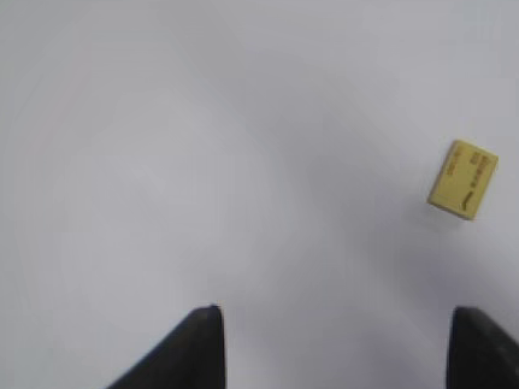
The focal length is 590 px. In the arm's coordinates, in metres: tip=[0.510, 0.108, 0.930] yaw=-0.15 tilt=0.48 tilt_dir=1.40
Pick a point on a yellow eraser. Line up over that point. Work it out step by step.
Yellow eraser: at (469, 168)
Spot straight below the gripper: (325, 298)
Offset right in the picture ≈ 0.065 m
Offset up in the picture ≈ 0.060 m
Picture right, in the arm's axes = (cos(yaw), sin(yaw)) = (cos(-0.15), sin(-0.15)) = (0.989, -0.149)
Picture up, in the arm's axes = (-sin(yaw), cos(yaw)) = (0.149, 0.989)
Move = offset right × picture right + offset up × picture up = 0.065 × (0.989, -0.149) + 0.060 × (0.149, 0.989) = (0.073, 0.050) m
New position = tip + move = (0.510, 0.108) + (0.073, 0.050) = (0.583, 0.158) m
Distance to move = √(0.073² + 0.050²) = 0.088 m
Lined up already (within 0.02 m)? 0.088 ≥ 0.02, so no
